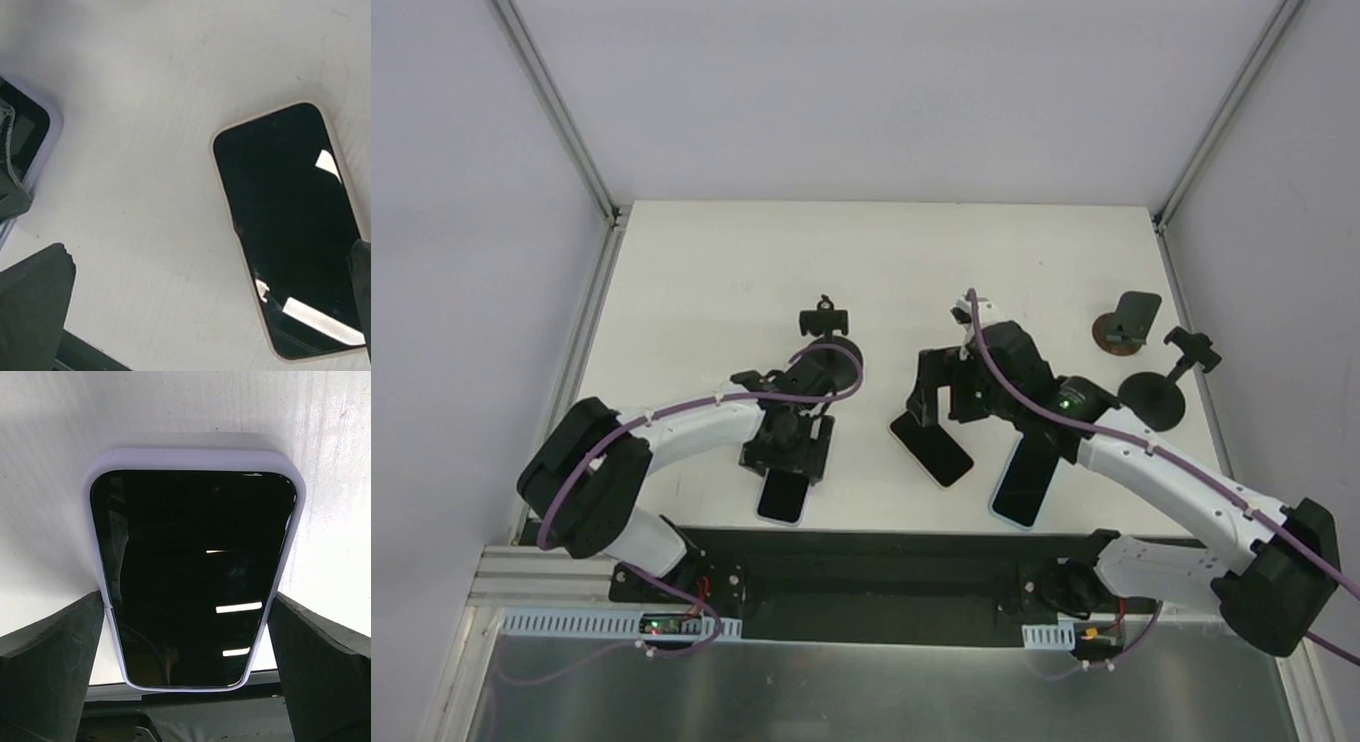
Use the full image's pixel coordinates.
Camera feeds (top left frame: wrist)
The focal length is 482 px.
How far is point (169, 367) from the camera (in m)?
0.328
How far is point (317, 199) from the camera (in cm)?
28.0
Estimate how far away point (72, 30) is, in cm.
33.8
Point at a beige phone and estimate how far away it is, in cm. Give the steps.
Position in the image: (289, 226)
Edge pixels: (263, 115), (334, 352)
Size in pixels = √((334 − 263)² + (352 − 115)²) = 247 px
True size ≈ 14.7 cm
Depth = focal length × true size / size in pixels = 482 × 14.7 / 247 = 28.7 cm
